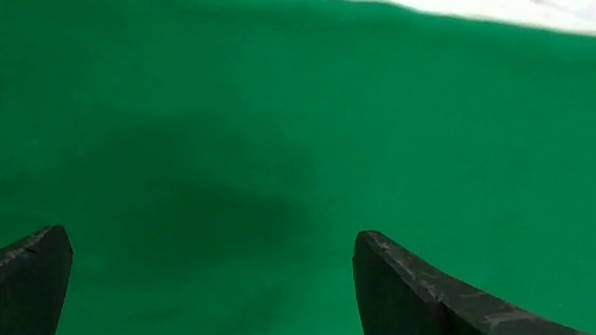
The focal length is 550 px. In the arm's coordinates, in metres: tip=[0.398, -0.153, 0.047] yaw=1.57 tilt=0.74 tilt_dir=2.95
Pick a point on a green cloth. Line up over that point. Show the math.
Green cloth: at (212, 134)
Going straight down, the gripper lands at: (196, 217)
Error right in the picture ≈ 0.006 m
Error up in the picture ≈ 0.027 m
Picture right, in the arm's axes = (cos(yaw), sin(yaw)) = (cos(1.57), sin(1.57)) = (0.001, 1.000)
Picture up, in the arm's axes = (-sin(yaw), cos(yaw)) = (-1.000, 0.001)
Move = error right × picture right + error up × picture up = 0.006 × (0.001, 1.000) + 0.027 × (-1.000, 0.001) = (-0.027, 0.006) m
New position = tip + move = (0.398, -0.153) + (-0.027, 0.006) = (0.371, -0.147) m
Length of the move = √((-0.027)² + 0.006²) = 0.028 m
Lined up before the move (within 0.02 m)? 0.028 ≥ 0.02, so no
